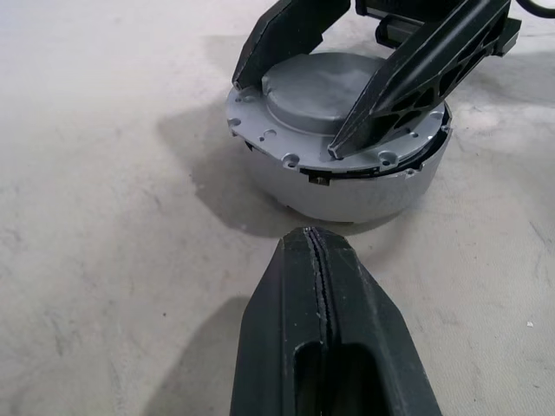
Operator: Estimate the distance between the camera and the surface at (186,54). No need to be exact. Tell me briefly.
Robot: I'd say 253 mm.
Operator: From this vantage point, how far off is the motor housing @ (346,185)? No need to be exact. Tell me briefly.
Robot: Around 125 mm.
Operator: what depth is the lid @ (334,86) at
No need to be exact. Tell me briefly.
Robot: I'd say 145 mm.
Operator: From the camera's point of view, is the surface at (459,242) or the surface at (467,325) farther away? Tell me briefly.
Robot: The surface at (459,242), by depth.
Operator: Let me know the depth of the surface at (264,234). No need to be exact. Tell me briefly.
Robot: I'd estimate 149 mm.
